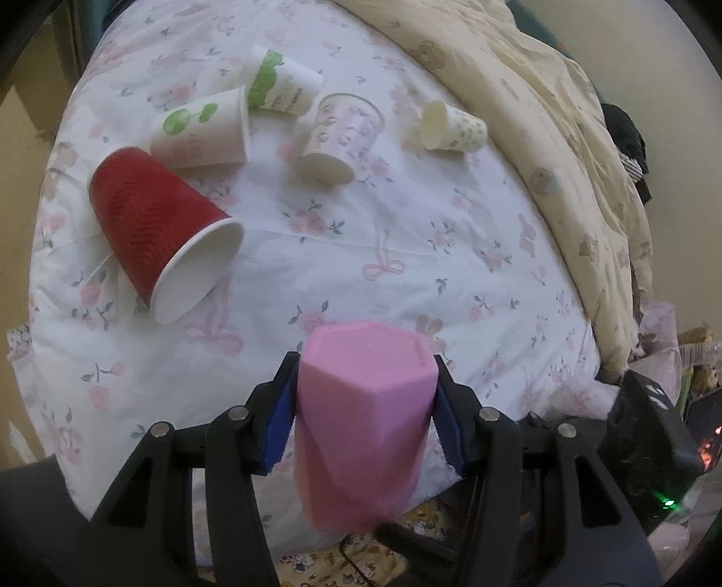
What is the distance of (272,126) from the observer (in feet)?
0.773

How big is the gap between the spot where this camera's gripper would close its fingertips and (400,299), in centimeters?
14.5

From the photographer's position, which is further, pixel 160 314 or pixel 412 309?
pixel 412 309

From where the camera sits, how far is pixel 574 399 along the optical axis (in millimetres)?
237

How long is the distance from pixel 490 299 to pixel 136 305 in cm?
37.3

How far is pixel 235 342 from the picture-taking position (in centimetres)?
19.6

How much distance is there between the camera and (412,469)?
0.094 metres

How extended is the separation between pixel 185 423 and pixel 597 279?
0.623 m

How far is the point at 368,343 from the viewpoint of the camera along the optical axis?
10.6cm

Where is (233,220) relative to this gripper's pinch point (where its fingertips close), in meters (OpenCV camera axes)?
(-0.077, -0.076, 0.019)

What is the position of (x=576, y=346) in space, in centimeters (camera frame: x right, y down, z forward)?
(37.6, 10.0, 37.6)

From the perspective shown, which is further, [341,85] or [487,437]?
[341,85]

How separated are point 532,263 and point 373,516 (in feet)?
1.322

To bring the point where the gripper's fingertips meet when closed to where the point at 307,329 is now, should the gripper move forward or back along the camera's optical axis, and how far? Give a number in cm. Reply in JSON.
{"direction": "forward", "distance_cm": 9.5}

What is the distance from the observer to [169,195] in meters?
0.127

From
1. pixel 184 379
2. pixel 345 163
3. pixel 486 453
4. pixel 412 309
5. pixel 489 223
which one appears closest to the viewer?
pixel 486 453

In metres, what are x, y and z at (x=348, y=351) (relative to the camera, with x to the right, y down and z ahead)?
(-0.005, 0.023, 0.101)

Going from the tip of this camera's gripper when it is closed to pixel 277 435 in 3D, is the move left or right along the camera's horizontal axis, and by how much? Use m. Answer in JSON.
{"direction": "left", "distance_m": 0.027}

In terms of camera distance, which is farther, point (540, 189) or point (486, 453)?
point (540, 189)

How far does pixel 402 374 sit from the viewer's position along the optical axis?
89 millimetres

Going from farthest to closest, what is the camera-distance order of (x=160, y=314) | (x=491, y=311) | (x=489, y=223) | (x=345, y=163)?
1. (x=489, y=223)
2. (x=491, y=311)
3. (x=345, y=163)
4. (x=160, y=314)

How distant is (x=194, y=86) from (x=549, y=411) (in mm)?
563

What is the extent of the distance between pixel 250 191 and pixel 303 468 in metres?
0.217

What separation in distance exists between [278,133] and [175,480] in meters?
0.282

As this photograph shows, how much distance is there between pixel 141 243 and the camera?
116 millimetres

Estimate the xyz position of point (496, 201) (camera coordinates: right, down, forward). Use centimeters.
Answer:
(19.3, -12.8, 35.7)

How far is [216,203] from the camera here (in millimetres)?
205
